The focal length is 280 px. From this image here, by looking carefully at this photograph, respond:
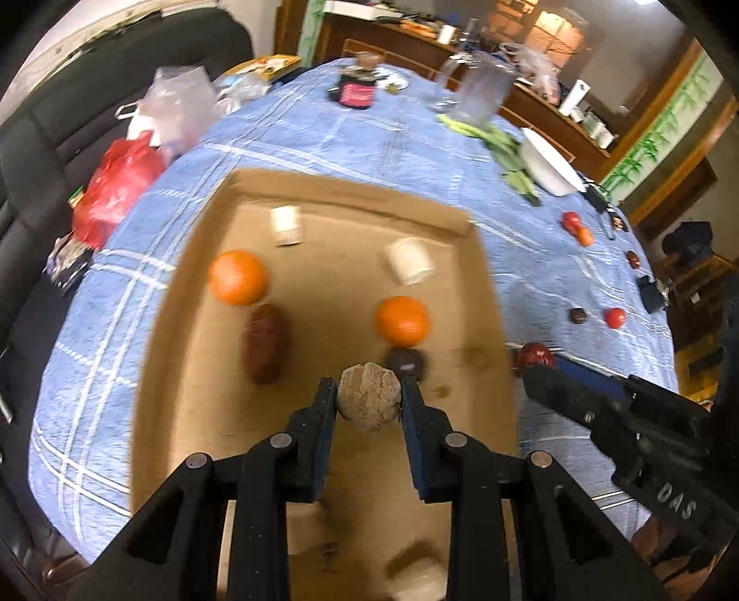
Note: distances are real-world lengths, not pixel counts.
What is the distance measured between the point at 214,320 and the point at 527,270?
294mm

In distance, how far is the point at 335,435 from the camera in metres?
0.151

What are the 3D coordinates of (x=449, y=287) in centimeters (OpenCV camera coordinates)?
(6.7, -2.0, 22.8)

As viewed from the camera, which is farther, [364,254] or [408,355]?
[364,254]

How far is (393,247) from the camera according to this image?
0.658 feet

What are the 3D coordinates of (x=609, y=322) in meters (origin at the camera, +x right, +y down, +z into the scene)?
(0.328, 0.016, 0.282)

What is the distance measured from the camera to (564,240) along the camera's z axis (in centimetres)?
33.2

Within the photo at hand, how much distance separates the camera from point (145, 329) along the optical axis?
0.477ft

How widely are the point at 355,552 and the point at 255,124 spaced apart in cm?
39.7

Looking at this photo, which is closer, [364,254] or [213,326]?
[213,326]

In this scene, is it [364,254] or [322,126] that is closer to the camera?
[364,254]

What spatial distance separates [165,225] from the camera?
0.175m

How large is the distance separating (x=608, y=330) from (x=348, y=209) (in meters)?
0.366

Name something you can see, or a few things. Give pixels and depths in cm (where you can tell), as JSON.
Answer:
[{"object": "clear jug", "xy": [478, 93]}, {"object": "dark jar", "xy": [356, 90], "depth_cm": 30.7}, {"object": "red date", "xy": [267, 345], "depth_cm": 14.1}, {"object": "dark fruit", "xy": [407, 363], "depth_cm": 16.4}, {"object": "tan walnut", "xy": [368, 402], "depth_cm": 10.5}, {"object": "cardboard tray", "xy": [490, 296], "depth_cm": 19.6}]

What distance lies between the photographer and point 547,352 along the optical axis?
12.5cm

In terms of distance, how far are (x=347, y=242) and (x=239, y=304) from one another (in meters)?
0.099

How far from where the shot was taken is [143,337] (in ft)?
0.469

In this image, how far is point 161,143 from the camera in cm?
44.9
